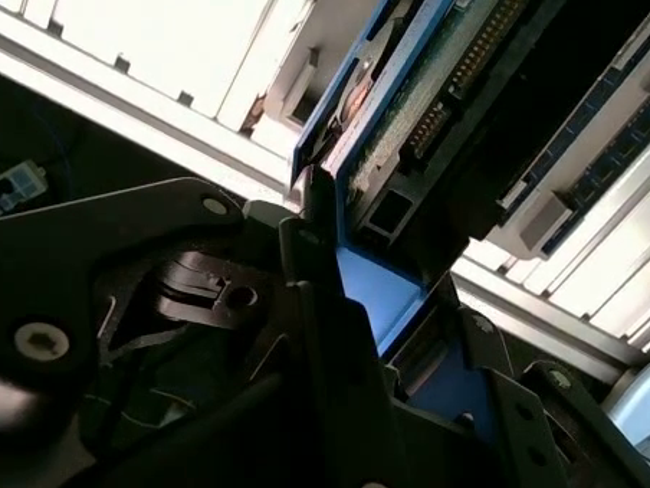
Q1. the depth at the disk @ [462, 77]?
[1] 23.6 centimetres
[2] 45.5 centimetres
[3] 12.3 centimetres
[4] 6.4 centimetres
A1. [3]

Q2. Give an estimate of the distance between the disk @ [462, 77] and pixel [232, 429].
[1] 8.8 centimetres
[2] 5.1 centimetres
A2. [1]

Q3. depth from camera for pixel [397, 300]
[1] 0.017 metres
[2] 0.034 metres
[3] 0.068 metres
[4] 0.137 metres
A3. [4]

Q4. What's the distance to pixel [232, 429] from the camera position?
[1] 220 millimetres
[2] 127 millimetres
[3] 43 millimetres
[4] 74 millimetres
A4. [4]

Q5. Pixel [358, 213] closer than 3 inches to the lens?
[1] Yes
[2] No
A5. [2]

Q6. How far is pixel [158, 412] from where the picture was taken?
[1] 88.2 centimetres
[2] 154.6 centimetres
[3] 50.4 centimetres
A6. [2]

